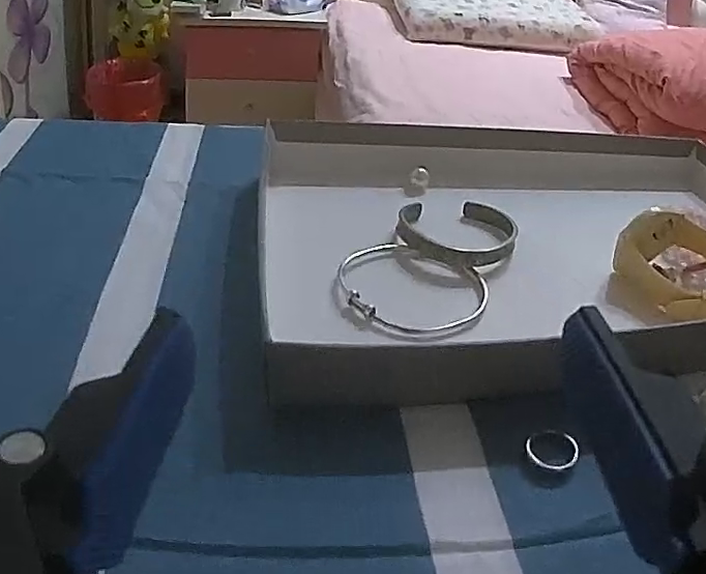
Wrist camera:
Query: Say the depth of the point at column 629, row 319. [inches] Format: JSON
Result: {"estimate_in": 11.7}
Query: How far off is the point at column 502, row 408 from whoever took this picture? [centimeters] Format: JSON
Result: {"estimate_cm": 24.9}
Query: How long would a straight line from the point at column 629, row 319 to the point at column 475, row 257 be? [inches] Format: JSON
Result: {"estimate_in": 3.3}
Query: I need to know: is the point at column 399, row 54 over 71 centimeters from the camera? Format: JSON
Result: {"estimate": true}
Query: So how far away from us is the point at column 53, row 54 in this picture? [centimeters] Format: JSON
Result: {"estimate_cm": 174.8}
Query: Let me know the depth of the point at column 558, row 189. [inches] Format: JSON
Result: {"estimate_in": 16.1}
